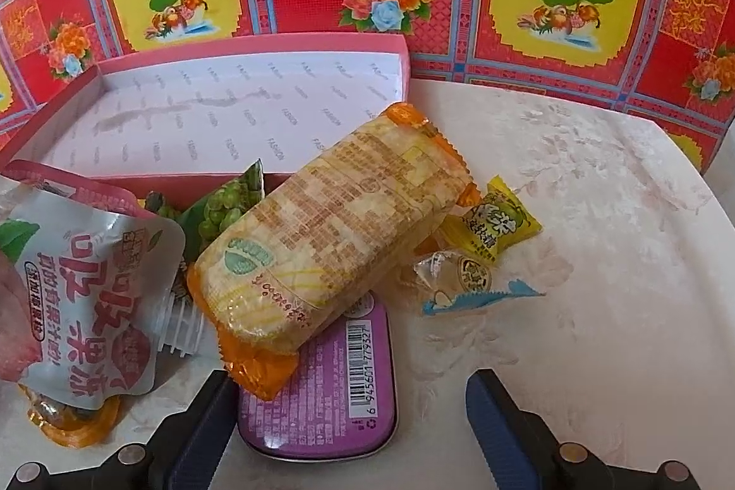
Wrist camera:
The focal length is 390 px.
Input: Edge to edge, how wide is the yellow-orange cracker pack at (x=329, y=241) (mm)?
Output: 41 mm
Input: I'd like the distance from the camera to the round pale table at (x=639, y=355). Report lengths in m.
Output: 0.121 m
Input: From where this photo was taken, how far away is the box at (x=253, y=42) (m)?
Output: 0.256 m
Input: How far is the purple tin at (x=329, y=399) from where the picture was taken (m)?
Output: 0.104 m
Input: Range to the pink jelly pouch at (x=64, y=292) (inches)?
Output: 3.4 in
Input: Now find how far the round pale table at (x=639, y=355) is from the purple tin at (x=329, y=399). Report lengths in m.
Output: 0.120 m
